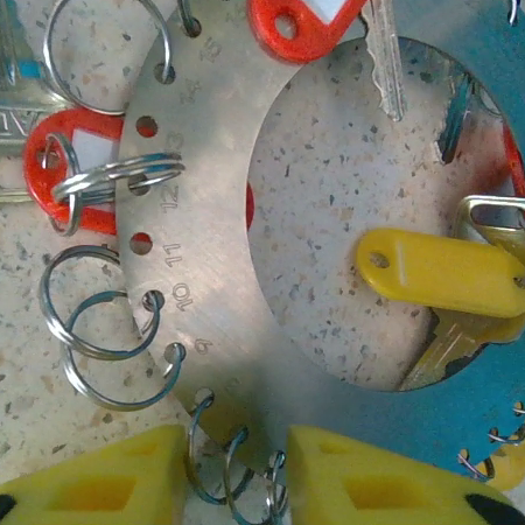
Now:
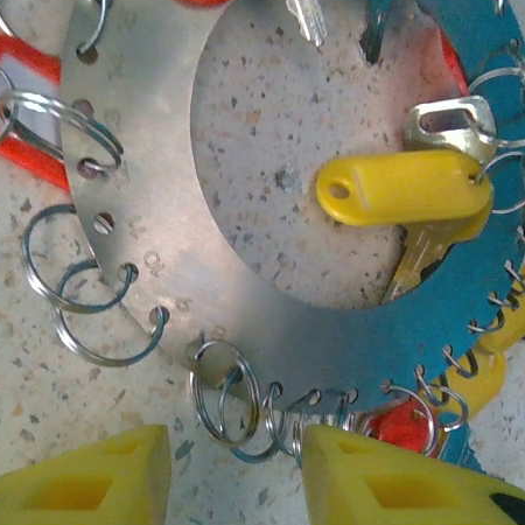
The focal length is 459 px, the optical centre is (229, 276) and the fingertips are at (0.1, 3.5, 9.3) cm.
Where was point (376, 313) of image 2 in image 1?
[392, 398]
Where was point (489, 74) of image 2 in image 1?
out of view
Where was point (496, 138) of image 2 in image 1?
out of view
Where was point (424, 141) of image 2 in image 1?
[473, 233]
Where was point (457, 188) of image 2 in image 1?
[500, 285]
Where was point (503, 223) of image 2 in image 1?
out of view
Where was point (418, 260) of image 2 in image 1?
[445, 352]
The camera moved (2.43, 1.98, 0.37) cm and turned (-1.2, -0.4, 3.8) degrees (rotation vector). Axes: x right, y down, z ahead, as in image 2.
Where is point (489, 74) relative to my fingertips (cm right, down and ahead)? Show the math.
In image 1: out of view, so can't triangulate
Estimated depth ≈ 13.3 cm
Right of the camera ≈ 7.7 cm
Down from the camera ≈ -6.0 cm
Offset = (right, down, depth) − fingertips = (7.7, -6.0, 13.3) − (0.1, 3.5, 9.3) = (7.6, -9.5, 4.0) cm
Would the fingertips close on that exact spot? no
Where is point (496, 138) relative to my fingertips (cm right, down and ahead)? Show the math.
In image 1: out of view, so can't triangulate
Estimated depth ≈ 12.9 cm
Right of the camera = (x − centre x) × depth ÷ focal length = (496 − 229) × 12.9 ÷ 459 = 7.5 cm
Down from the camera = (y − centre y) × depth ÷ focal length = (138 − 276) × 12.9 ÷ 459 = -3.9 cm
Offset = (right, down, depth) − fingertips = (7.5, -3.9, 12.9) − (0.1, 3.5, 9.3) = (7.4, -7.4, 3.6) cm
Would the fingertips close on that exact spot? no
